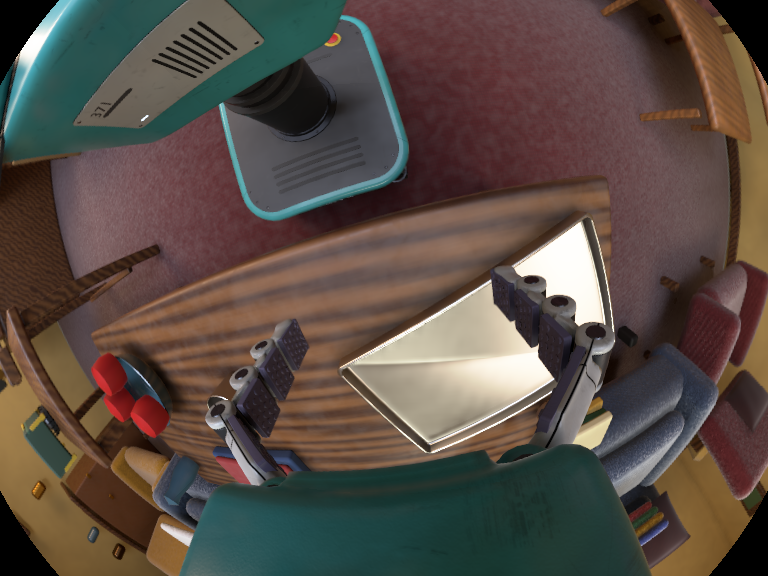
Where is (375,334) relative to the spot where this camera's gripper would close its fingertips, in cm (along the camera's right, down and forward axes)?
(-2.1, 6.7, 29.8)

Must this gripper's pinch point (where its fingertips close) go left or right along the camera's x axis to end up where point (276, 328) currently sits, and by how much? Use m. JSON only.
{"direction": "left", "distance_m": 0.069}

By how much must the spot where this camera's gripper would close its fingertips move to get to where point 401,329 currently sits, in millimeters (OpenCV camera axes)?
(22, 53, 266)

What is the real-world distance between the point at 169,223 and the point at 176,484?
1.096m

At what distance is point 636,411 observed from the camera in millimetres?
578

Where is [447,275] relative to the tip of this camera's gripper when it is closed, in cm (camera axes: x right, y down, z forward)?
(9.4, -3.3, 25.6)

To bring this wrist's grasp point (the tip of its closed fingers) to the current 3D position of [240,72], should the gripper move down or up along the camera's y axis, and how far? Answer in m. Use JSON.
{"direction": "up", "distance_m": 0.237}

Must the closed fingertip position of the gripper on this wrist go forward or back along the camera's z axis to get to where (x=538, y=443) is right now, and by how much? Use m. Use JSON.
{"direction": "back", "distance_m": 0.099}

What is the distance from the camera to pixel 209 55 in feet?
0.407

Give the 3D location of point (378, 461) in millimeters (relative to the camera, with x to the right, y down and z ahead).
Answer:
(-15, 471, 603)

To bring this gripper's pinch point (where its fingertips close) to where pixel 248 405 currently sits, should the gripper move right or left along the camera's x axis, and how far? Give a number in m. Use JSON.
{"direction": "left", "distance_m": 0.061}

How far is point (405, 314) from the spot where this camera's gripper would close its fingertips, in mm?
286

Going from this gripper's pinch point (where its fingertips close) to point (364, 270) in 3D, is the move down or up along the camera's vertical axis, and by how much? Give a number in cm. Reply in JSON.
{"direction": "up", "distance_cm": 4.1}

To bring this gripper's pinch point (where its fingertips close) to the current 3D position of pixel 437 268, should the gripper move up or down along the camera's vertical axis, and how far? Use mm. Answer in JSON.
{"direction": "up", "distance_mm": 44}

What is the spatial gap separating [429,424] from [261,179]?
2.424 feet

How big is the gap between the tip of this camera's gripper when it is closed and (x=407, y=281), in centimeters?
26.4

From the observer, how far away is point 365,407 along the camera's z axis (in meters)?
0.516

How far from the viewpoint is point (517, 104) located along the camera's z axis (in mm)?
701

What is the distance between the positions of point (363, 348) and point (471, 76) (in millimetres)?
944

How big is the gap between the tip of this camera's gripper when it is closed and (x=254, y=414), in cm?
9.2
